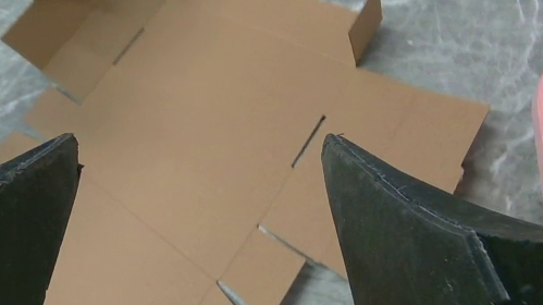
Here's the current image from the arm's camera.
Q: Is the cardboard at (208, 87) inside 77 centimeters of the manipulator's finger tips? Reply YES or NO.
A: YES.
